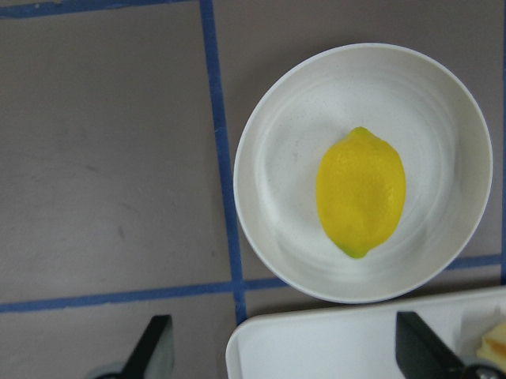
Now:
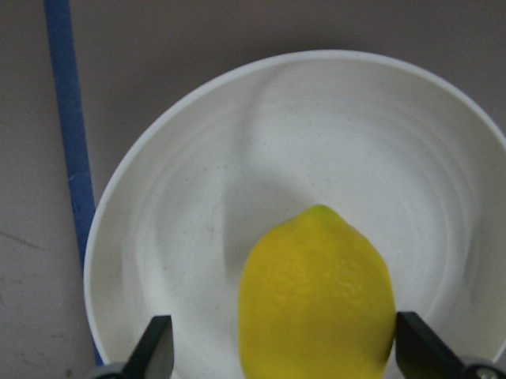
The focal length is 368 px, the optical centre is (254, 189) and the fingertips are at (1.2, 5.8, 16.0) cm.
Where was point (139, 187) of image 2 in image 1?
[257, 131]
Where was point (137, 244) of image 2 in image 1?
[255, 165]
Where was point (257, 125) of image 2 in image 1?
[318, 91]
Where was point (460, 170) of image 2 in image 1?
[441, 107]
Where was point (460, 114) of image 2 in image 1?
[435, 72]
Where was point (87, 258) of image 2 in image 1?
[235, 170]
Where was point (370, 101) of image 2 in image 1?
[383, 71]
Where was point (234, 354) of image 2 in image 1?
[312, 235]
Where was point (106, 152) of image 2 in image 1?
[235, 114]
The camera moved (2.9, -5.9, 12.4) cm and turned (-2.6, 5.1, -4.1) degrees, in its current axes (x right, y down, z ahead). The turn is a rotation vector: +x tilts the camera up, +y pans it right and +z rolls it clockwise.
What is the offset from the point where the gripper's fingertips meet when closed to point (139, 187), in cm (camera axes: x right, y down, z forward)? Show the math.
Same point in image 1: (257, 131)
Lens distortion: small
With the camera's turn undone = (257, 131) rotated by (2.6, -5.1, 4.1) degrees = (229, 113)
Shift in x = 229 − 139 = 90 px
Pixels from centre = 229 − 254 = -25 px
Depth = (focal length × move right − pixels from centre × move ahead) / shift = (368 × 2.9 − (-25) × 12.4) / 90 = (1067.2 − (-310)) / 90 = 1377.2 / 90 = 15.3 cm
Right of the camera = (x − centre x) × depth / focal length = (139 − 254) × 15.3 / 368 = -4.8 cm
Down from the camera = (y − centre y) × depth / focal length = (187 − 189) × 15.3 / 368 = -0.1 cm
Offset = (right, down, depth) − fingertips = (-4.8, -0.1, 15.3) − (1.2, 5.8, 16.0) = (-6.0, -5.9, -0.7) cm
Between the fingers? no
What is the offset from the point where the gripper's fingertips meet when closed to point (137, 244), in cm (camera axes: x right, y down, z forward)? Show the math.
Same point in image 1: (255, 165)
Lens distortion: small
With the camera's turn undone = (255, 165) rotated by (2.6, -5.1, 4.1) degrees = (224, 147)
Shift in y = 147 − 244 = -97 px
Pixels from centre = 147 − 189 = -42 px
Depth = (focal length × move down − pixels from centre × move ahead) / shift = (368 × (-5.9) − (-42) × 12.4) / (-97) = (-2171.2 − (-520.8)) / (-97) = -1650.4 / (-97) = 17.0 cm
Right of the camera = (x − centre x) × depth / focal length = (137 − 254) × 17.0 / 368 = -5.4 cm
Down from the camera = (y − centre y) × depth / focal length = (244 − 189) × 17.0 / 368 = 2.5 cm
Offset = (right, down, depth) − fingertips = (-5.4, 2.5, 17.0) − (1.2, 5.8, 16.0) = (-6.6, -3.3, 1.0) cm
Between the fingers? no
